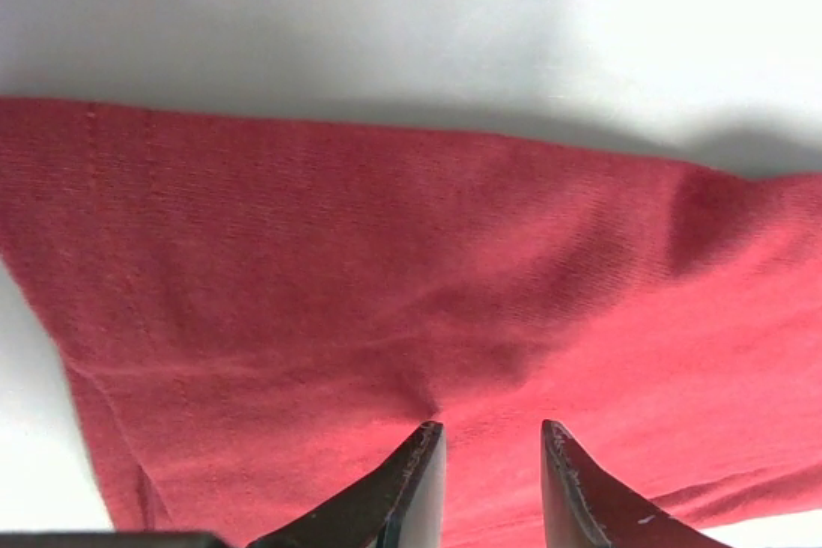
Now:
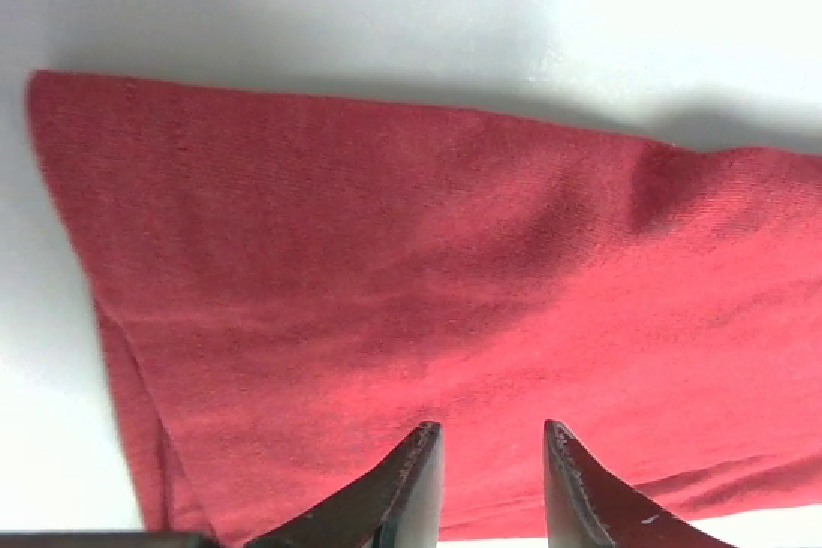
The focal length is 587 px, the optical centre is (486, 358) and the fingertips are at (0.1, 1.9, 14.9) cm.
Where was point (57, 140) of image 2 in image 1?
[2, 186]
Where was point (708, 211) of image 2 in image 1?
[753, 248]
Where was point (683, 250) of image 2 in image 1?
[720, 287]
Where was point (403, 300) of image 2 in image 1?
[413, 342]
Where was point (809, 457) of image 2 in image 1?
[814, 466]
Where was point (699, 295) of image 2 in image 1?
[728, 325]
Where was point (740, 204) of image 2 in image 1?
[786, 238]
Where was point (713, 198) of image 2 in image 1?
[759, 233]
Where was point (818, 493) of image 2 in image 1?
[821, 499]
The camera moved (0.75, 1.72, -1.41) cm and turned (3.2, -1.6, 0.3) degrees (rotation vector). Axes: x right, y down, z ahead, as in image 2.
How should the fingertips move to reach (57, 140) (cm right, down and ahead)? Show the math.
Same point in image 1: (2, 186)
Lens distortion: small
Without the rotation = (2, 186) rotated by (-3.2, 1.6, -0.3) degrees = (35, 227)
Parallax in y = 227 - 140 = 87 px
Pixels from centre = 227 - 358 = -131 px
Depth = (focal length × move down - pixels from centre × move ahead) / parallax = (587 × 1.72 - (-131) × (-1.41)) / 87 = (1009.64 - 184.71) / 87 = 824.93 / 87 = 9.5 cm
Right of the camera = (x - centre x) × depth / focal length = (57 - 486) × 9.5 / 587 = -6.9 cm
Down from the camera = (y - centre y) × depth / focal length = (140 - 358) × 9.5 / 587 = -3.5 cm
Offset = (right, down, depth) - fingertips = (-6.9, -3.5, 9.5) - (0.1, 1.9, 14.9) = (-7.0, -5.4, -5.4) cm
Between the fingers? no
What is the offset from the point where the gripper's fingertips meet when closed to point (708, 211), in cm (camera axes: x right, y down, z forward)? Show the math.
Same point in image 1: (753, 248)
Lens distortion: small
Without the rotation = (753, 248) rotated by (-3.2, 1.6, -0.3) degrees = (770, 279)
Parallax in y = 279 - 211 = 68 px
Pixels from centre = 279 - 358 = -79 px
Depth = (focal length × move down - pixels from centre × move ahead) / parallax = (587 × 1.72 - (-79) × (-1.41)) / 68 = (1009.64 - 111.39) / 68 = 898.25 / 68 = 13.2 cm
Right of the camera = (x - centre x) × depth / focal length = (708 - 486) × 13.2 / 587 = 5.0 cm
Down from the camera = (y - centre y) × depth / focal length = (211 - 358) × 13.2 / 587 = -3.3 cm
Offset = (right, down, depth) - fingertips = (5.0, -3.3, 13.2) - (0.1, 1.9, 14.9) = (4.9, -5.2, -1.7) cm
Between the fingers? no
